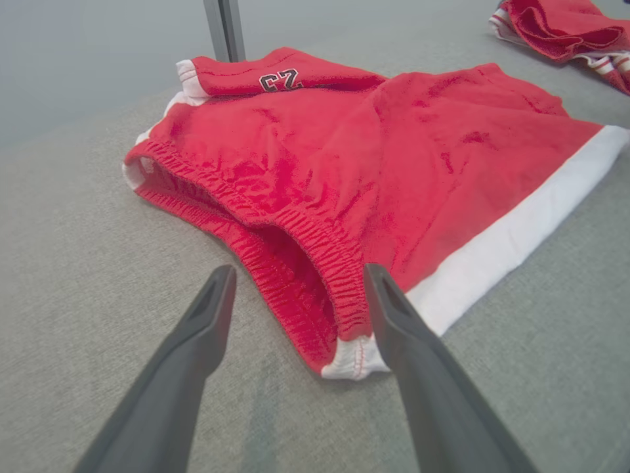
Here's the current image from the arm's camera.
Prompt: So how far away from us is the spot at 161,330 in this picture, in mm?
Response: 155 mm from the camera.

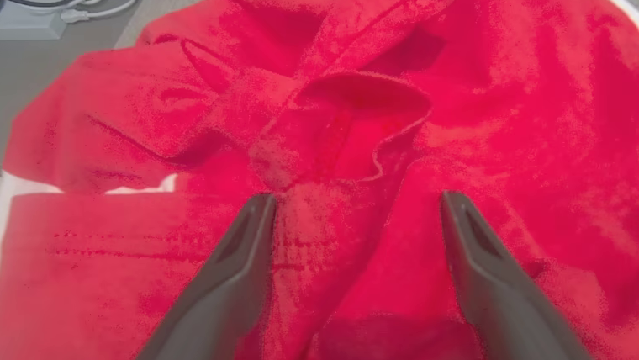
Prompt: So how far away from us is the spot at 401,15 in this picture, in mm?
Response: 122 mm from the camera.

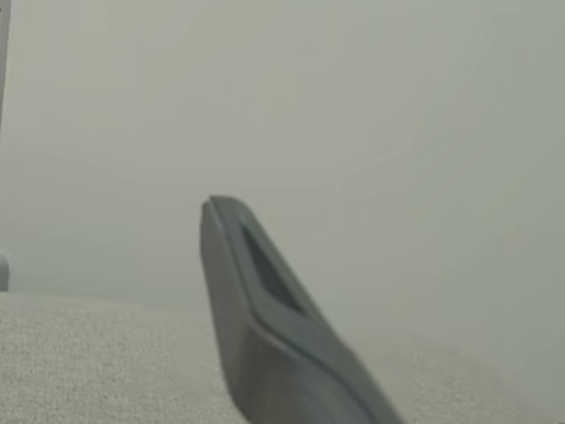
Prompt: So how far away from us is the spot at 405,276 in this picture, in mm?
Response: 846 mm from the camera.

